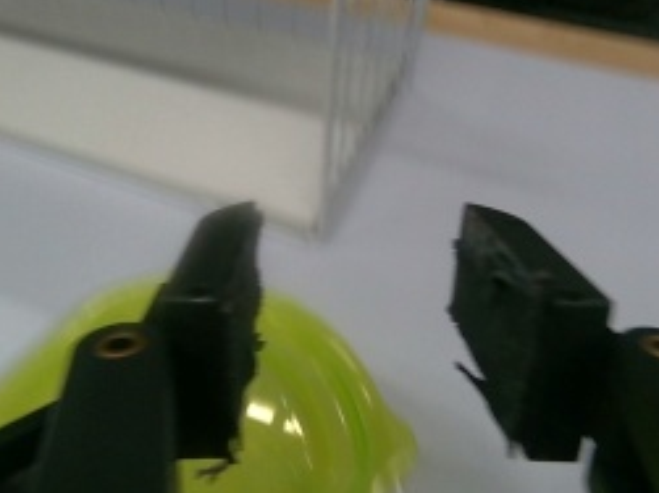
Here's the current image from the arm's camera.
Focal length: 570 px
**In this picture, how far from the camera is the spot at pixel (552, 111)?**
35.7 centimeters

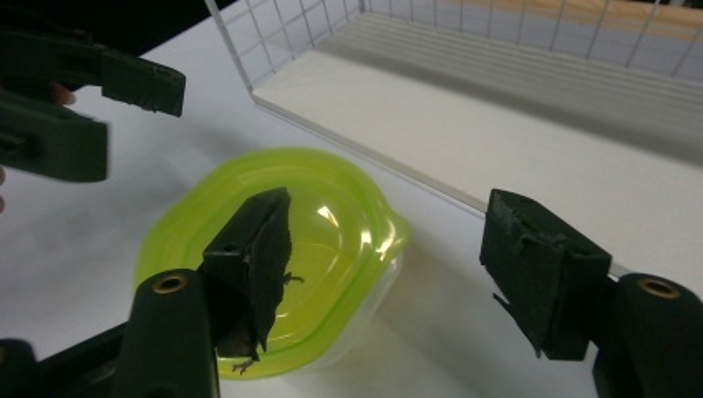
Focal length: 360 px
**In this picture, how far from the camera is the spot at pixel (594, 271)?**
6.8 centimeters

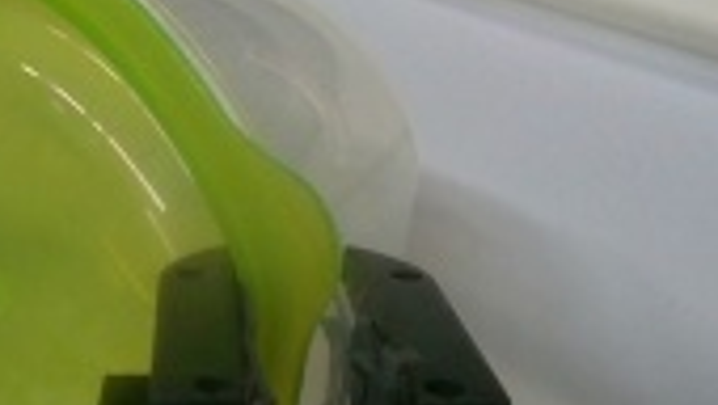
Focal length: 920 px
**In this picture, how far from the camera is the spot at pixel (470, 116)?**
21.9 centimeters

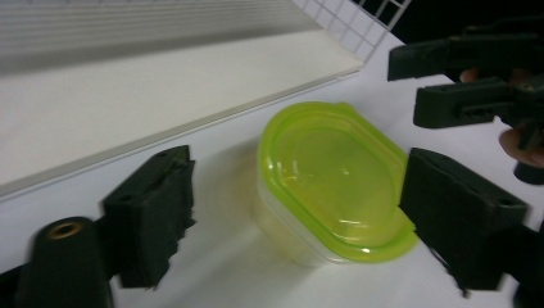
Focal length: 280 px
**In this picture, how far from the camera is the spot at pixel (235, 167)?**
21.1 centimeters

